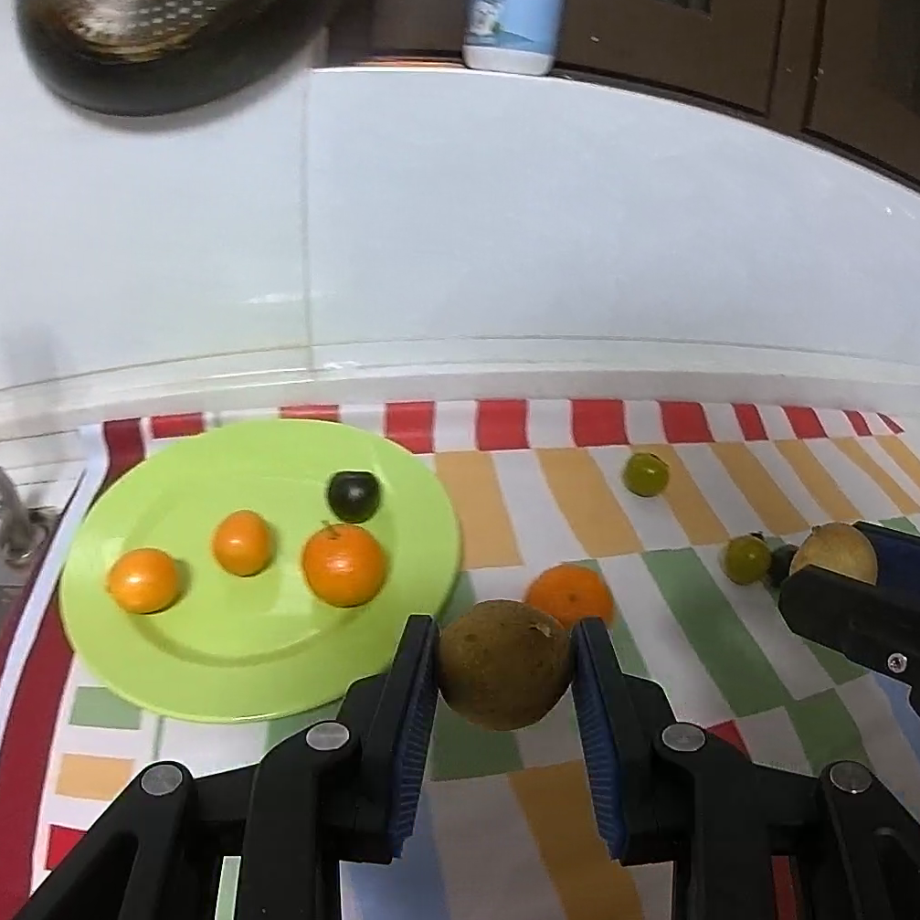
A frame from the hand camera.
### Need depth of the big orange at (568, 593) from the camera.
24.2 cm

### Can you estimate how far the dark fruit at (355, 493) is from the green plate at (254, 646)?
9.8 cm

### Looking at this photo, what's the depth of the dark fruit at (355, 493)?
29.2 cm

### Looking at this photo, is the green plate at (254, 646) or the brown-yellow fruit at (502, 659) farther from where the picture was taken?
The green plate

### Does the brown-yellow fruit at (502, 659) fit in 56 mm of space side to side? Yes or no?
Yes

